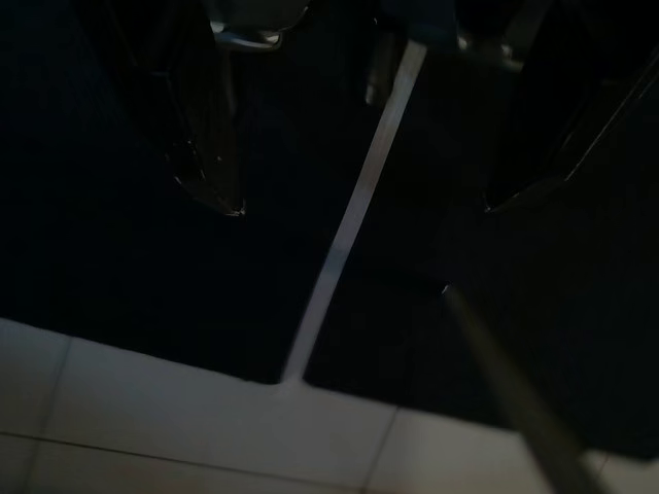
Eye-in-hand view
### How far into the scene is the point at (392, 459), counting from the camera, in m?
0.687

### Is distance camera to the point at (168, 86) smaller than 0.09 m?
yep

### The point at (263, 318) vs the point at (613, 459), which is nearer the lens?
point at (263, 318)

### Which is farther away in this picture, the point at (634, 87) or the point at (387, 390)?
point at (387, 390)

